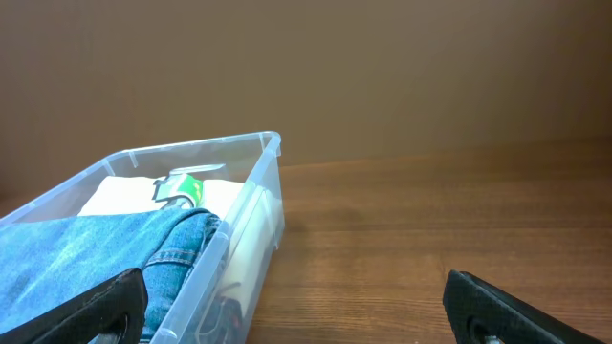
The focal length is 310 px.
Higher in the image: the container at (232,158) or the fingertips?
the container at (232,158)
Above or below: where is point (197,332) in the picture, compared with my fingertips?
below
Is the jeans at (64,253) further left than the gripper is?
yes
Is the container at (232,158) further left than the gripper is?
yes
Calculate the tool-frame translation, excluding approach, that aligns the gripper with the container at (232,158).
4.1 inches to the left; 3.9 inches down
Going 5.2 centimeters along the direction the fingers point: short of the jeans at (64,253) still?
yes
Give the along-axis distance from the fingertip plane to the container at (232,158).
13.6 inches
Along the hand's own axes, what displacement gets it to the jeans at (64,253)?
7.7 inches to the left; 3.7 inches down; 4.9 inches forward
